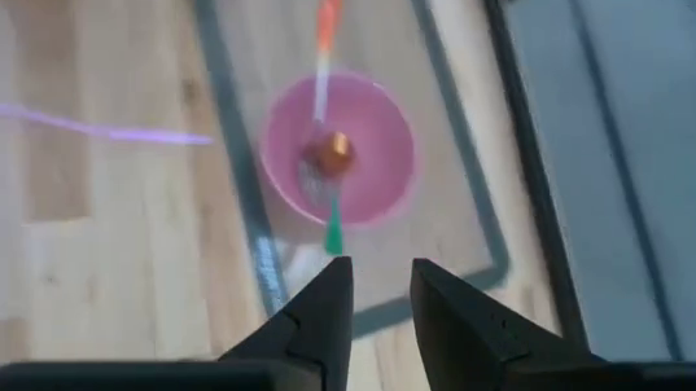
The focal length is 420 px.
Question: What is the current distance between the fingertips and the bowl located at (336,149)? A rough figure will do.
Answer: 34 centimetres

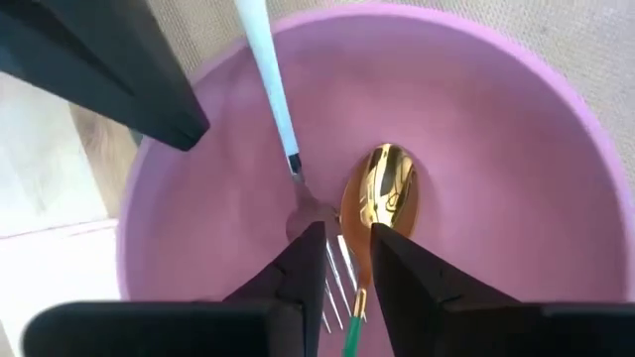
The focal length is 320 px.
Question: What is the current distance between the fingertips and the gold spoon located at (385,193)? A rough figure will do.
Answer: 4 centimetres

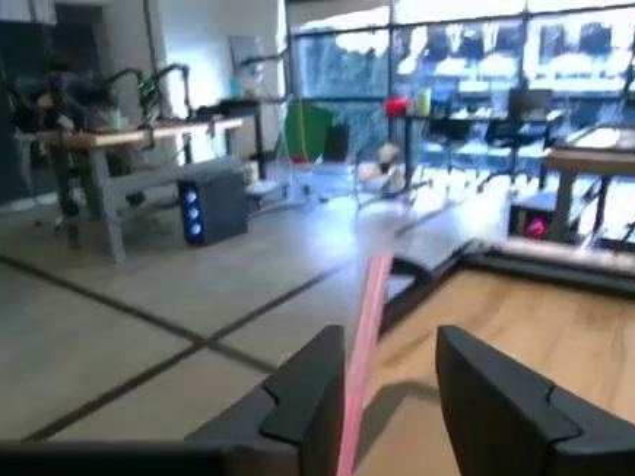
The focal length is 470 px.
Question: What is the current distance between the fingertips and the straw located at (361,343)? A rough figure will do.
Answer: 4 centimetres

